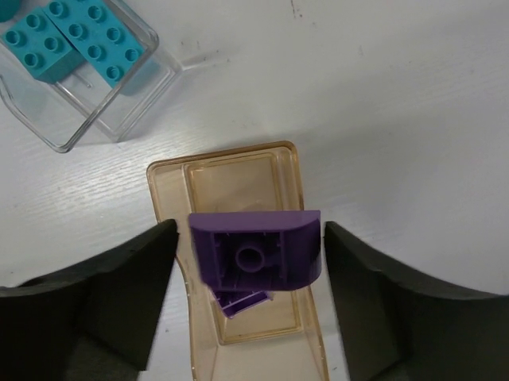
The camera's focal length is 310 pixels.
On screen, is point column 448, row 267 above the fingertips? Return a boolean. False
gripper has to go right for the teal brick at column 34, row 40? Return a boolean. False
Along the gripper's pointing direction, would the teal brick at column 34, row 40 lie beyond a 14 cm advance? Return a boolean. False
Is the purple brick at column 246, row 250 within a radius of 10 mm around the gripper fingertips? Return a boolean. False
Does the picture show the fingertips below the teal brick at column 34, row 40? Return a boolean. True
